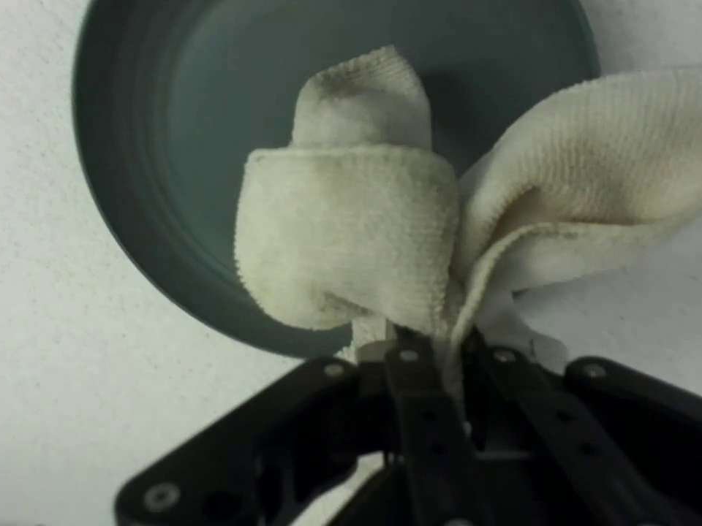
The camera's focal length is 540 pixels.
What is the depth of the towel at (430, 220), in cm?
15.1
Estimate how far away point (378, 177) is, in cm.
14.9
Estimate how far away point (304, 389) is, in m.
0.11
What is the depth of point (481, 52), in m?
0.25
